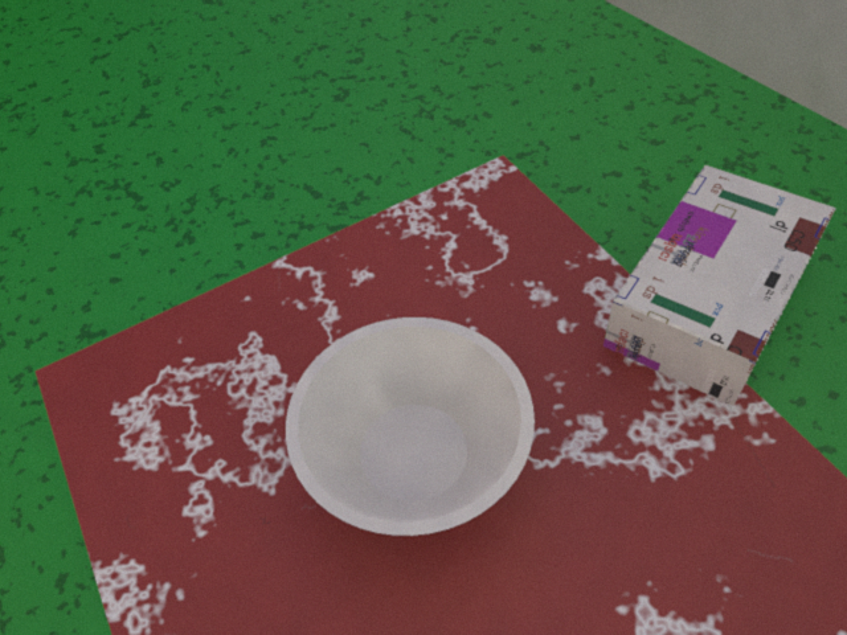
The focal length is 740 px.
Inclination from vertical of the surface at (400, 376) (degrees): 38 degrees
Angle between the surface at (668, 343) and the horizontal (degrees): 90 degrees
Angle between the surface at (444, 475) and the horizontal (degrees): 0 degrees
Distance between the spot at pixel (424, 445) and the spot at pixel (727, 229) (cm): 14.5cm
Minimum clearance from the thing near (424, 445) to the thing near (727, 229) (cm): 4.7cm
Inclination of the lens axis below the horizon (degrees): 52 degrees
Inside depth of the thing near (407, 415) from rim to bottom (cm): 2.5cm
